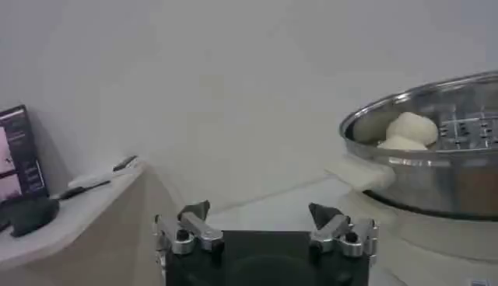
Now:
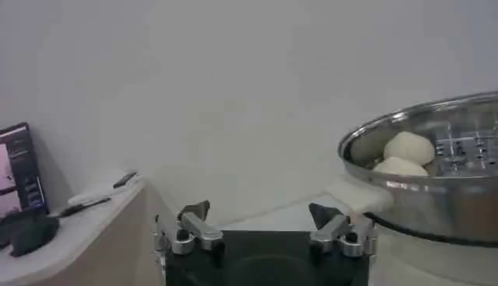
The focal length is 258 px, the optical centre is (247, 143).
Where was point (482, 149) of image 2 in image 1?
[486, 129]
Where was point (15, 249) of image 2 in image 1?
[15, 229]
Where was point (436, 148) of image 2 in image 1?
[440, 129]
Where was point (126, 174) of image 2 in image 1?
[126, 158]
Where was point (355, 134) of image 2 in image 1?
[357, 115]
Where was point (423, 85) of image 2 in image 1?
[428, 68]
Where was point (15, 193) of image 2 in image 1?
[14, 176]
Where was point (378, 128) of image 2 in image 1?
[381, 109]
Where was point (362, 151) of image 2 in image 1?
[364, 131]
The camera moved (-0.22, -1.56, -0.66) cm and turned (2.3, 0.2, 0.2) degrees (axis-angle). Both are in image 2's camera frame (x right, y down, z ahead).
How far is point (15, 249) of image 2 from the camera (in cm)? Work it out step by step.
Match in image 1: (15, 229)
Lens distortion: small
Corrected for the turn = (15, 229) rotated by (-2.3, -0.2, -0.2) degrees = (10, 242)
Parallax in y = 242 - 249 = -7 px, too small to triangulate
Estimated depth ≈ 47.9 cm
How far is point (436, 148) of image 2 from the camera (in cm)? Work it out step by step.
Match in image 1: (440, 129)
Lens distortion: small
Corrected for the turn = (440, 129) rotated by (-2.3, -0.2, -0.2) degrees = (438, 139)
Parallax in y = 139 - 148 = -9 px, too small to triangulate
Estimated depth ≈ 43.6 cm
